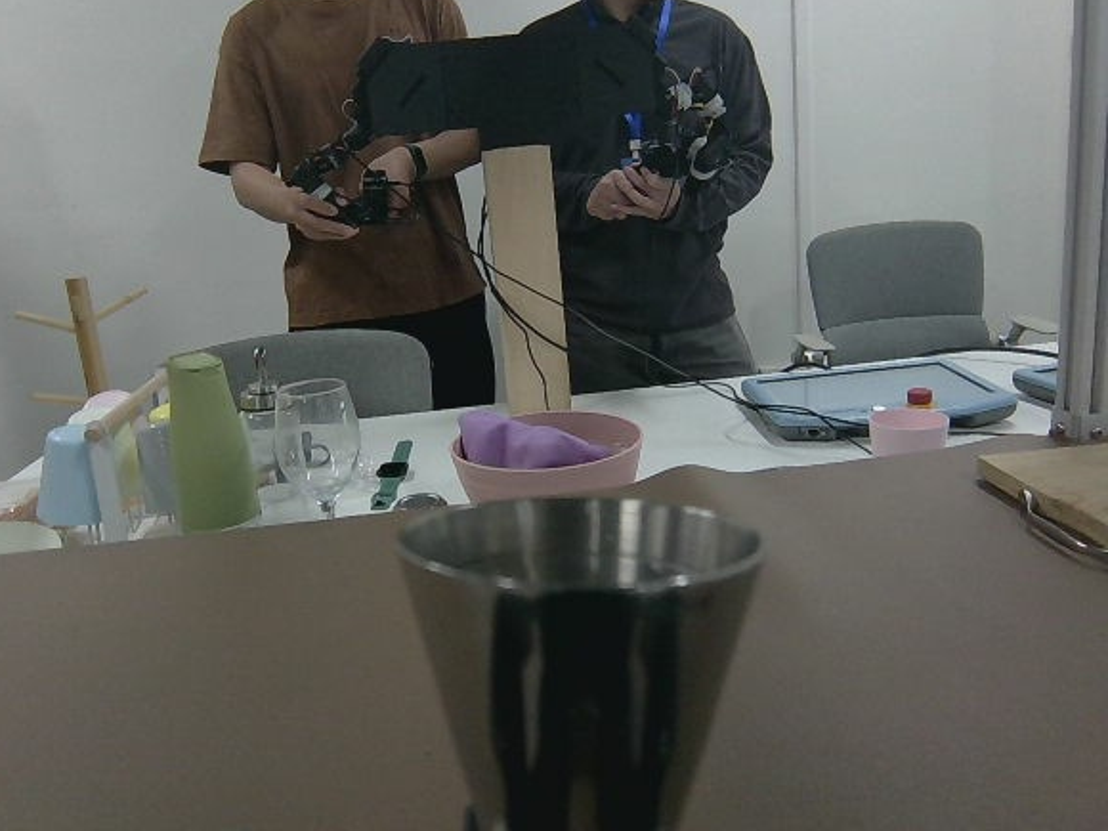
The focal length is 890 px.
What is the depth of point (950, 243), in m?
2.255
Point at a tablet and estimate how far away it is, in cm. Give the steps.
Pixel: (809, 402)
Edge pixels: (759, 408), (1000, 388)
Apparent size = √((1000 − 759)² + (408 − 388)²) = 242 px
True size ≈ 31.1 cm
Depth = focal length × true size ÷ apparent size = 890 × 31.1 ÷ 242 = 114.4 cm
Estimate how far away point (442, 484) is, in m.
1.079
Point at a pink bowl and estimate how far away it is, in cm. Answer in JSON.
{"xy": [486, 482], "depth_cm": 83.2}
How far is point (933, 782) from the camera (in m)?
0.372
